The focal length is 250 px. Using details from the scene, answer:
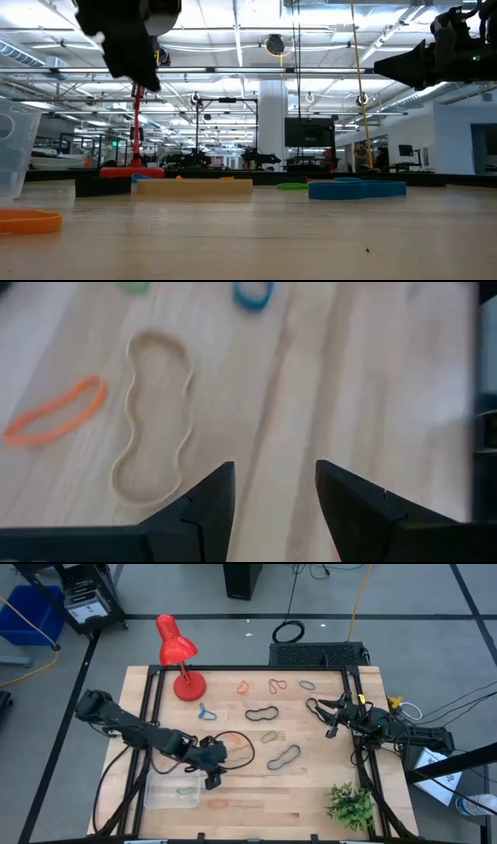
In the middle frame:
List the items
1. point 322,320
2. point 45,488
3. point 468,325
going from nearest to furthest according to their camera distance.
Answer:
point 45,488 < point 322,320 < point 468,325

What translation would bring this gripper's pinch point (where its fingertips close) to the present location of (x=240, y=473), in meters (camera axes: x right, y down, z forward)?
(-0.019, 0.022, 0.104)

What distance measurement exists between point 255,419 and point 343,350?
0.400 ft

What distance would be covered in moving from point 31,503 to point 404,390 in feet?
1.14

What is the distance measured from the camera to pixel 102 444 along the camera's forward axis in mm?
197

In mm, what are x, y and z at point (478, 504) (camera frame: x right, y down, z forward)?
(232, 82, 254)

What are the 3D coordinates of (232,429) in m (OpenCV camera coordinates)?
(-0.016, 0.004, 0.220)

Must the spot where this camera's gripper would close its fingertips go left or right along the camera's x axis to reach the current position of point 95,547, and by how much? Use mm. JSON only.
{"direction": "left", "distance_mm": 32}

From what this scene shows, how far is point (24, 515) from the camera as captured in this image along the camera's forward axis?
177mm

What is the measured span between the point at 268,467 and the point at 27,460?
18.4 centimetres

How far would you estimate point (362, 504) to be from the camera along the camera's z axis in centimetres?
6.9

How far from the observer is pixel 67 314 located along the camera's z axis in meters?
0.21

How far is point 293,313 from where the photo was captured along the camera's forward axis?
0.26 meters

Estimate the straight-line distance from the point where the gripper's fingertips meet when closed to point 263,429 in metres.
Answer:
0.12

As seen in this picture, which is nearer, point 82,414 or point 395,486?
point 82,414

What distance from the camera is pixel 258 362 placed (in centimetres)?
23.8

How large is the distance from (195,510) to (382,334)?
11.48 inches

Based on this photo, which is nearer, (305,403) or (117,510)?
(117,510)

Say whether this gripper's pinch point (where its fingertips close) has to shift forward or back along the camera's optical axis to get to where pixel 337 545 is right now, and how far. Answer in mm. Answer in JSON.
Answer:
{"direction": "back", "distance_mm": 22}

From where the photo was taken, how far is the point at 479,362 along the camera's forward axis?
0.30m

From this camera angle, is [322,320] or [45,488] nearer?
[45,488]

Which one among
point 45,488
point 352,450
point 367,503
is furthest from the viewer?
point 352,450

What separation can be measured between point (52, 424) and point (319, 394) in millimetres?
228

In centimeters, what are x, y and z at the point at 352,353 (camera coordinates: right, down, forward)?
(10.6, -7.5, 26.2)

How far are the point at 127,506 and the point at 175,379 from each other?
4.29 inches

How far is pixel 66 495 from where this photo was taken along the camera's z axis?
0.606ft

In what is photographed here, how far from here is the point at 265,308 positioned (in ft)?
0.83
